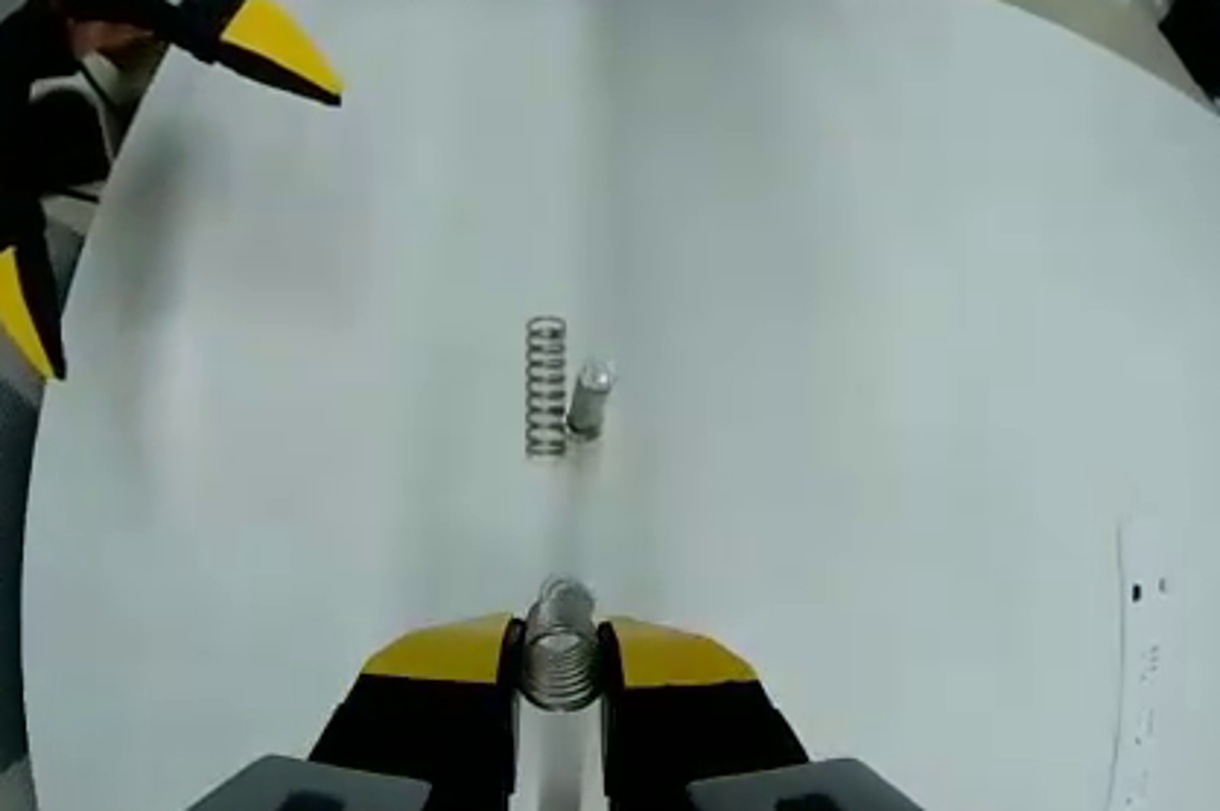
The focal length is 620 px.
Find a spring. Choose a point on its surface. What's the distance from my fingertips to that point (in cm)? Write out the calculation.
Where the fingertips would meet: at (568, 638), depth ≈ 12.5 cm
Spring: at (547, 436), depth ≈ 23.8 cm
Ahead = object depth - fingertip depth = 23.8 - 12.5 = 11.3 cm
Right of the fingertips ≈ -0.5 cm
Down from the fingertips ≈ -3.1 cm
Total distance = √(ahead² + right² + down²) = √(11.3² + (-0.5)² + (-3.1)²) = 11.7 cm
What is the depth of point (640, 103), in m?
0.302
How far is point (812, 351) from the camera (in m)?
0.255
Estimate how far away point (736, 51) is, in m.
0.322
